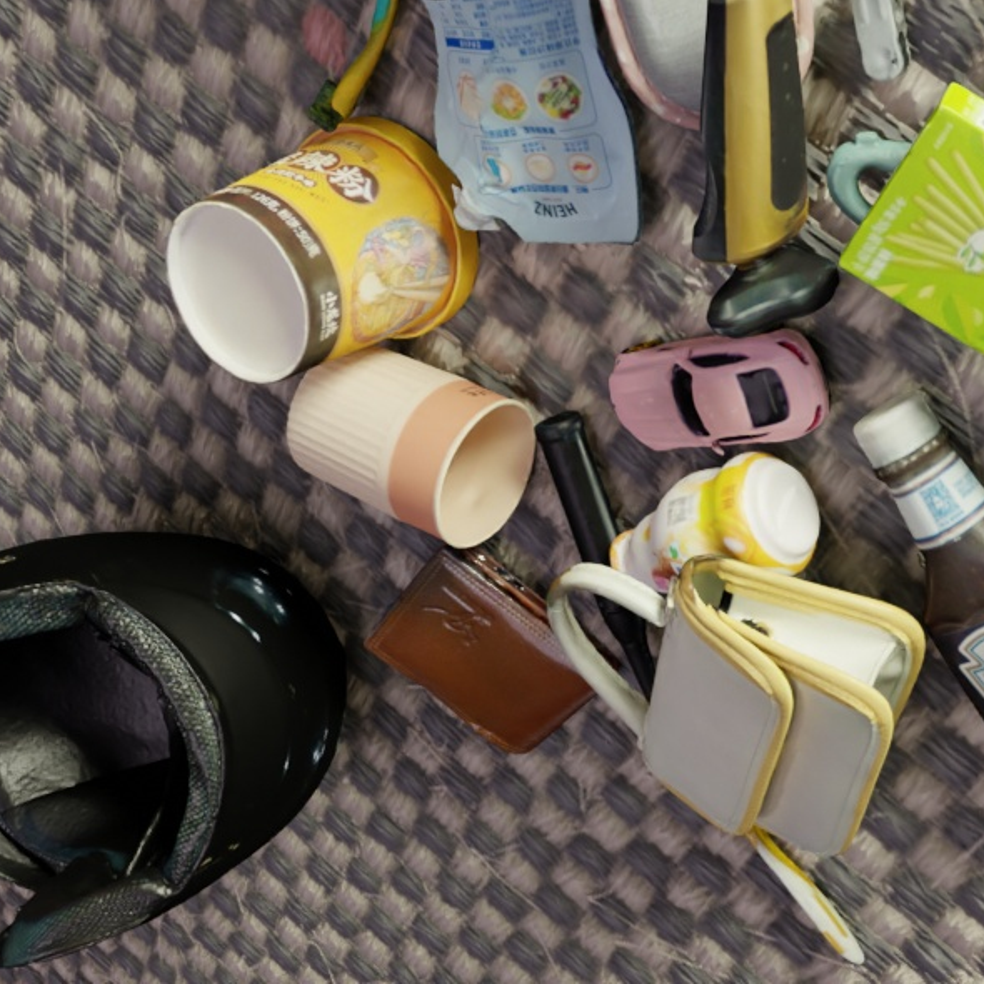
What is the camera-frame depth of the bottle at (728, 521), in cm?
74.8
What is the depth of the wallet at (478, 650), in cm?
87.7
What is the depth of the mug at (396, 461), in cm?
82.4
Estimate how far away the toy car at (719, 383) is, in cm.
72.9
